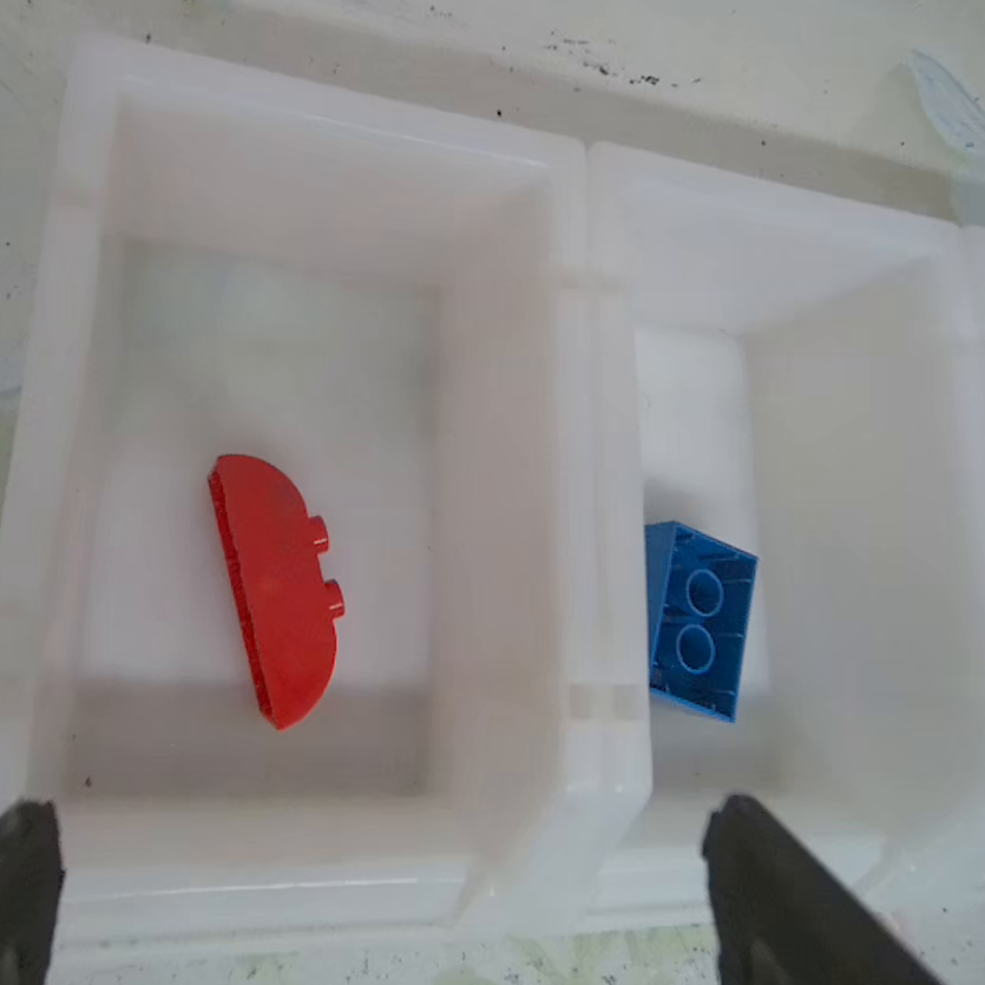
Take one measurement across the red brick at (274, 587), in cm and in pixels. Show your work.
Actual size ~ 2.2 cm
Edge pixels: (234, 597), (323, 576)
Apparent size = sqrt((323 - 234)**2 + (597 - 576)**2) = 91 px
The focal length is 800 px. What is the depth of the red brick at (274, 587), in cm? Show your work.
Distance = focal length * actual size / apparent size = 800 * 2.2 / 91 = 19.3 cm
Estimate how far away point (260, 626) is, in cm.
19.3
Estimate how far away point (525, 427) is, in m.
0.19
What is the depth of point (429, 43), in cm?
28.7
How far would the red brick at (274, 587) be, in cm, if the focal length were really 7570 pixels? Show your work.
Distance = focal length * actual size / apparent size = 7570 * 2.2 / 91 = 183.0 cm
